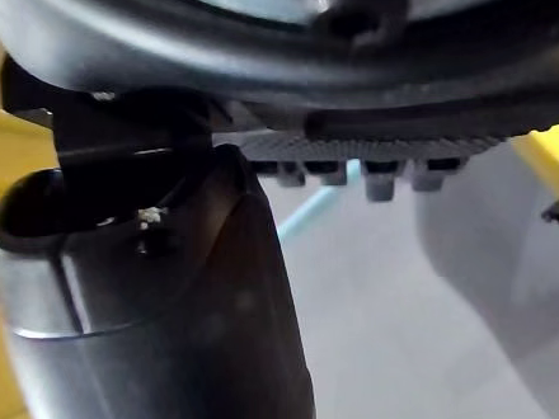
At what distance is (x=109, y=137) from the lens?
6.7 centimetres

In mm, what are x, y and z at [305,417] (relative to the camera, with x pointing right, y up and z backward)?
(6, -49, -90)

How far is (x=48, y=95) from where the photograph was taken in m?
0.07

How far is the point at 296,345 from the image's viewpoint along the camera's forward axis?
88 millimetres

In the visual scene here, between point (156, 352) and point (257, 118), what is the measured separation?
0.140 feet

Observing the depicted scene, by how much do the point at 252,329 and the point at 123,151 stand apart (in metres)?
0.04

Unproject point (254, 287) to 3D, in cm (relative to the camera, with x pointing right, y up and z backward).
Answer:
(-0.5, -1.5, -7.4)

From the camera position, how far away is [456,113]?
6.3 centimetres

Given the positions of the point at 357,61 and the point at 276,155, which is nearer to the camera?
the point at 357,61

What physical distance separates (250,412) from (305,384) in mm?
21

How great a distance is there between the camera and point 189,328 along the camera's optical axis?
0.208 ft

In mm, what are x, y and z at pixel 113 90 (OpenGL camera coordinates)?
(-26, 19, -65)

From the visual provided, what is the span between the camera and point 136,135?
0.217ft

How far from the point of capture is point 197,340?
6.5 centimetres

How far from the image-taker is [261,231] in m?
0.08

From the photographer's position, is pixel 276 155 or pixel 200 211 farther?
pixel 276 155

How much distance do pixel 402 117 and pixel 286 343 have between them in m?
0.05

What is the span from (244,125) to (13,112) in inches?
1.57

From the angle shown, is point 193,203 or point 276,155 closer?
point 193,203

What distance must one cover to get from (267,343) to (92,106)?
5.3 cm

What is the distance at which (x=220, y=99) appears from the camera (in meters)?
0.07
